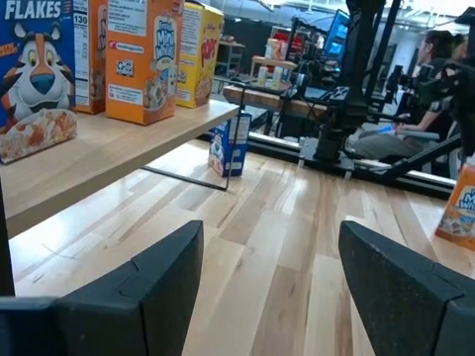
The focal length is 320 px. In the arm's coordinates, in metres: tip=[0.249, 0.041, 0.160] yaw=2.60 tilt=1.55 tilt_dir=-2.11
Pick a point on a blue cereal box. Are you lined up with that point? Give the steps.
Blue cereal box: at (1, 64)
Going straight down, the gripper lands: below the picture
Offset right in the picture ≈ -0.148 m
Offset up in the picture ≈ 0.085 m
Picture right, in the arm's axes = (cos(yaw), sin(yaw)) = (cos(2.60), sin(2.60)) = (-0.857, 0.516)
Picture up, in the arm's axes = (-sin(yaw), cos(yaw)) = (-0.516, -0.857)
Move = offset right · picture right + offset up · picture up = -0.148 · (-0.857, 0.516) + 0.085 · (-0.516, -0.857) = (0.083, -0.149) m
Target = tip + move = (0.249, 0.041) + (0.083, -0.149) = (0.332, -0.108) m
Length of the move = √(0.083² + (-0.149)²) = 0.171 m
Lined up (within 0.02 m)? 0.171 ≥ 0.02, so no
